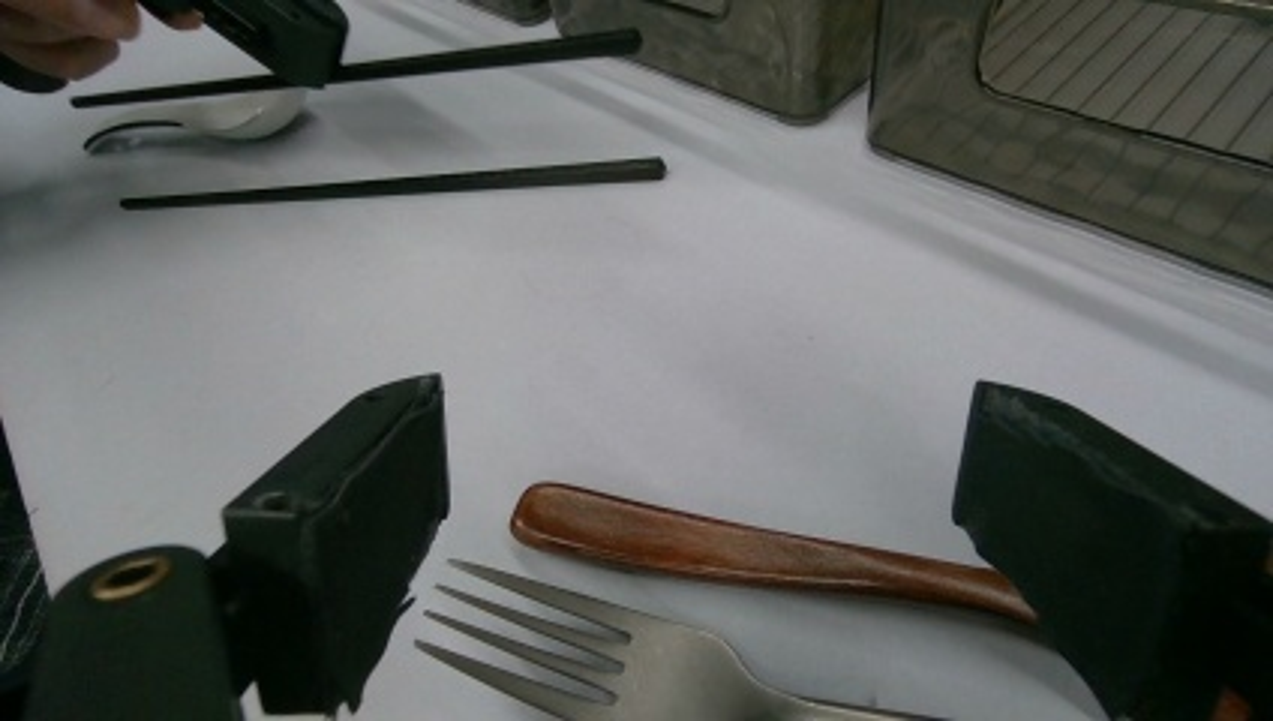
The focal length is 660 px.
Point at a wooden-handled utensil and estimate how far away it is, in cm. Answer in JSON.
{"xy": [752, 548], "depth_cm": 13.7}
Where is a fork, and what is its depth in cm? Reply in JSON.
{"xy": [601, 644], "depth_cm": 13.4}
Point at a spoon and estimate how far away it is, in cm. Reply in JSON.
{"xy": [193, 121], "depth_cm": 30.1}
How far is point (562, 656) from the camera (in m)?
0.136
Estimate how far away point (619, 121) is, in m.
0.256
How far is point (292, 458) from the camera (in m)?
0.073
